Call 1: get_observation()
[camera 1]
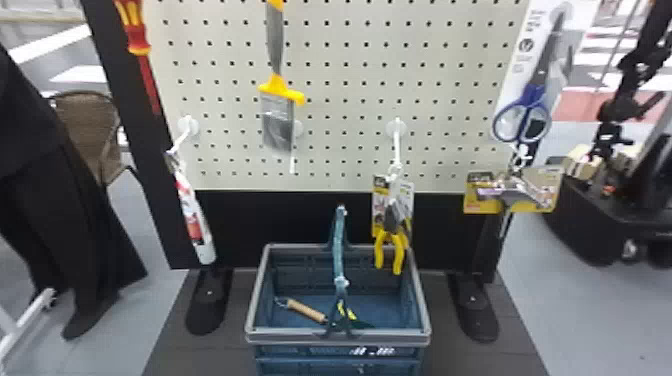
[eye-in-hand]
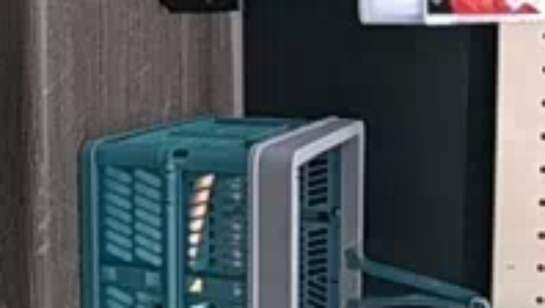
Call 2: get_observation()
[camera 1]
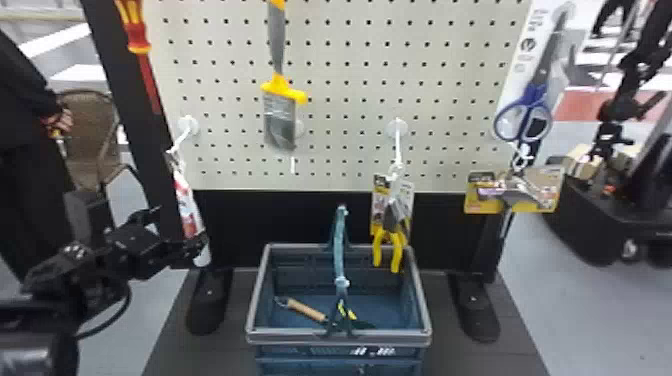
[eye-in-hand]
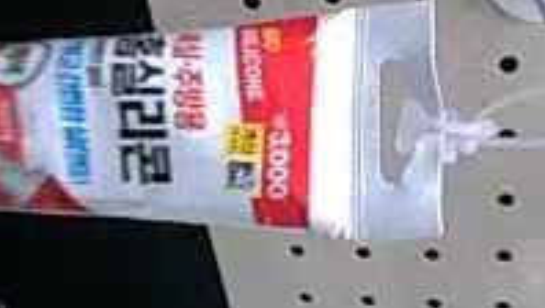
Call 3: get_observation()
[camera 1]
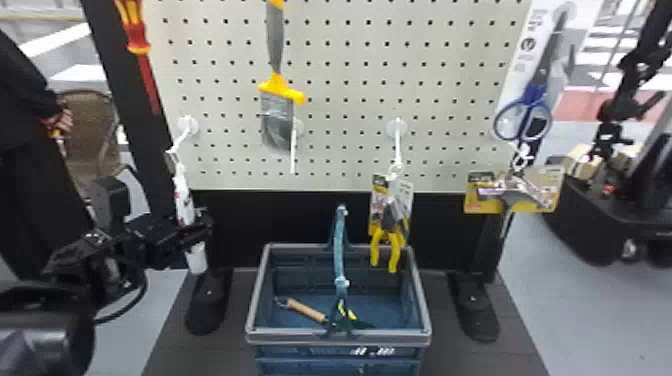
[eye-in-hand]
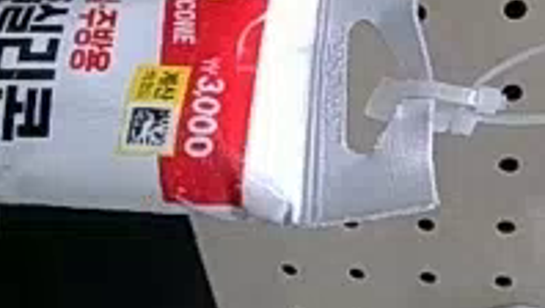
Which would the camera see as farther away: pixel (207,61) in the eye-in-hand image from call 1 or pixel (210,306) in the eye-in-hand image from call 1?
pixel (207,61) in the eye-in-hand image from call 1
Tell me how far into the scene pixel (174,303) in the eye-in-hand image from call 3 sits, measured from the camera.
335 mm
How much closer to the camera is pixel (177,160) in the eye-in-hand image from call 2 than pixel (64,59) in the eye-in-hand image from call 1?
261 mm
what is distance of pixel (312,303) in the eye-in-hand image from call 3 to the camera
273 mm
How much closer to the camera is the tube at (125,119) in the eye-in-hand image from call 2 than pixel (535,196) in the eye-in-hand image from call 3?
79 mm
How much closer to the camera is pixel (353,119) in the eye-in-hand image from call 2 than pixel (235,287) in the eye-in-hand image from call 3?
157 mm
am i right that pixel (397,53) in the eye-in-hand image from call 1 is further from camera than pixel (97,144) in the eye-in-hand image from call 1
yes
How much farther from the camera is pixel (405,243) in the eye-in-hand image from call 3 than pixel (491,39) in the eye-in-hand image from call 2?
42 mm
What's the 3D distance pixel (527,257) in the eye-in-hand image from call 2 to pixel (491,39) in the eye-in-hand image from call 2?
99 mm
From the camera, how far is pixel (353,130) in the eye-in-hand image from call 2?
120 mm
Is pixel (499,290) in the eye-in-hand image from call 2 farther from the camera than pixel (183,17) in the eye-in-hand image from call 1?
no
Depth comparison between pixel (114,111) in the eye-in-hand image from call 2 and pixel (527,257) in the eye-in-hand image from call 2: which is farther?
pixel (527,257) in the eye-in-hand image from call 2
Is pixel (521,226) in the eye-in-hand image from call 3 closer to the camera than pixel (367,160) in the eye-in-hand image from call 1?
yes
